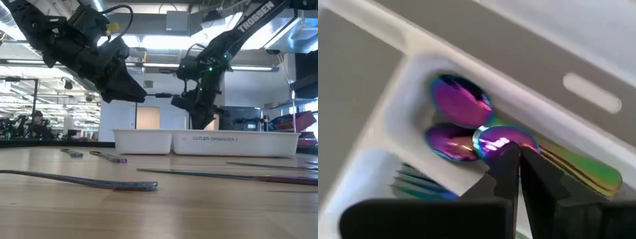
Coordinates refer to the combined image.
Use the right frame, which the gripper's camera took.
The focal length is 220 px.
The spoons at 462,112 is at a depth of 12.8 centimetres.
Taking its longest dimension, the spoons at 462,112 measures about 4.0 centimetres.
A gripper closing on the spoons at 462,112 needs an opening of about 2.7 centimetres.
